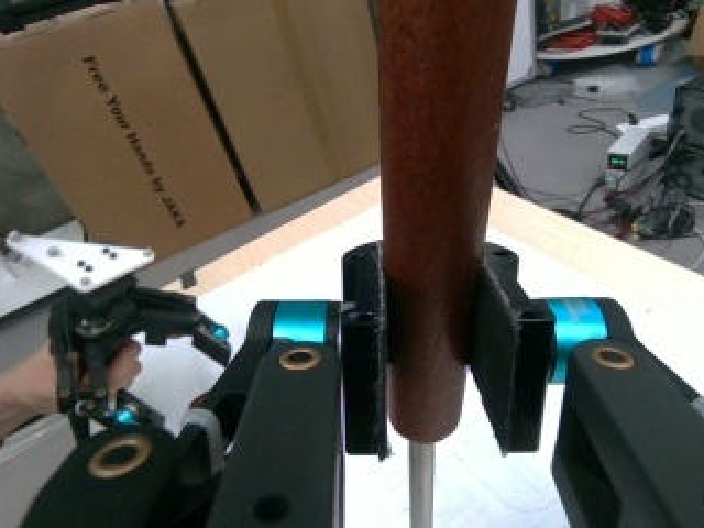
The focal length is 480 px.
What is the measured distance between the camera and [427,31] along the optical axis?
6.3cm

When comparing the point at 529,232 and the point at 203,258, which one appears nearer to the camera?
the point at 529,232

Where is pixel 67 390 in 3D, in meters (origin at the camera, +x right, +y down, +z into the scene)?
(-0.204, 0.091, 0.353)

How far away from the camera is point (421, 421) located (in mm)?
107

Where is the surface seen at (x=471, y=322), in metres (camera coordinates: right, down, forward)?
(0.024, 0.011, 0.093)

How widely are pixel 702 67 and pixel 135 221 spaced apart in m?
2.755

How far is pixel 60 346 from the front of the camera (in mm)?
378

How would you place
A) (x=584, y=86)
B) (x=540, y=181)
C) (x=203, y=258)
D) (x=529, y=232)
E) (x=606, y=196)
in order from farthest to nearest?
1. (x=584, y=86)
2. (x=203, y=258)
3. (x=540, y=181)
4. (x=606, y=196)
5. (x=529, y=232)

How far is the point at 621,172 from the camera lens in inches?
63.65

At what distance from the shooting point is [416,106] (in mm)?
69

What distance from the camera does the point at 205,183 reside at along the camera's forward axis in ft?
6.739

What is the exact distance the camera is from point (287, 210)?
2.218 meters

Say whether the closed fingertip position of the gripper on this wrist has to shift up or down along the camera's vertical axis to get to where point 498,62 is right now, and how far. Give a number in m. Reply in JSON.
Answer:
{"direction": "up", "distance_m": 0.035}

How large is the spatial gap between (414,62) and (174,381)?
534 mm

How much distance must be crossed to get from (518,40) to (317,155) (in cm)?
127.6

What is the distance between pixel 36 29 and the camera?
1625 millimetres

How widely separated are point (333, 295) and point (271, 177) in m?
1.669

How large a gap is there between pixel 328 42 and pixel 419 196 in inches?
84.16

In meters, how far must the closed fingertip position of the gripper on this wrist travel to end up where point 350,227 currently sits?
0.584

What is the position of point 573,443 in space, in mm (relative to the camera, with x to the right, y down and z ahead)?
(33, 27, 70)

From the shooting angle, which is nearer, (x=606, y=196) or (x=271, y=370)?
(x=271, y=370)

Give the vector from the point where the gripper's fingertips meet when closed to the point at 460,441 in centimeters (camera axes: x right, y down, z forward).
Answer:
(7.4, 13.8, 27.3)

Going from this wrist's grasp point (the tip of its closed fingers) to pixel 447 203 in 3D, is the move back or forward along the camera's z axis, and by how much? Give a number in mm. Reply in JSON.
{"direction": "back", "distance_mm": 36}

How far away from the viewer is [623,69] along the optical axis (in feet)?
8.357

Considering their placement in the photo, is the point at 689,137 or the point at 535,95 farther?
the point at 535,95

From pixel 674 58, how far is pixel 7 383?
3150mm

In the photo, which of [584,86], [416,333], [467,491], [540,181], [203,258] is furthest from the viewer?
[584,86]
